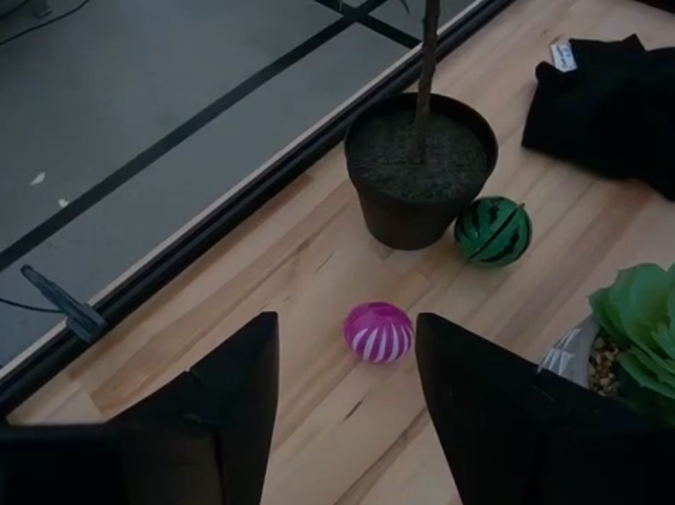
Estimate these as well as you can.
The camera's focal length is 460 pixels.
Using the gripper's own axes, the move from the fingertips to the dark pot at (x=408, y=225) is 71 mm to the right, 48 mm down and 270 mm forward.
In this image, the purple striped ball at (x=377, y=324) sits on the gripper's right.
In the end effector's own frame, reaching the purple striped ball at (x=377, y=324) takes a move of 40 mm to the right, 110 mm down and 213 mm forward.
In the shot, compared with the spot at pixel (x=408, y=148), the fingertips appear lower.
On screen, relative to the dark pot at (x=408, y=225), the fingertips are lower.
